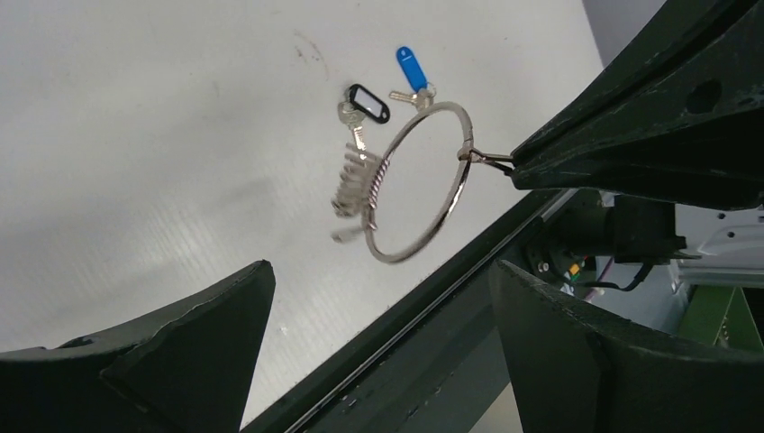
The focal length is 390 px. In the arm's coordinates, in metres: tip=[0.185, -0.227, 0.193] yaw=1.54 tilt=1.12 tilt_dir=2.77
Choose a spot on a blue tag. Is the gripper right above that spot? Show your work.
Blue tag: at (406, 60)
Going straight down, the gripper lands at: (252, 270)
Offset right in the picture ≈ 0.136 m
Offset up in the picture ≈ 0.206 m
Picture right, in the arm's axes = (cos(yaw), sin(yaw)) = (cos(1.54), sin(1.54)) = (0.031, 1.000)
Picture up, in the arm's axes = (-sin(yaw), cos(yaw)) = (-1.000, 0.031)
Move = offset right · picture right + offset up · picture up = 0.136 · (0.031, 1.000) + 0.206 · (-1.000, 0.031) = (-0.202, 0.142) m
Target = tip + move = (0.185, -0.227) + (-0.202, 0.142) = (-0.017, -0.085) m
Length of the move = √((-0.202)² + 0.142²) = 0.247 m
Lined up (within 0.02 m)? 0.247 ≥ 0.02, so no
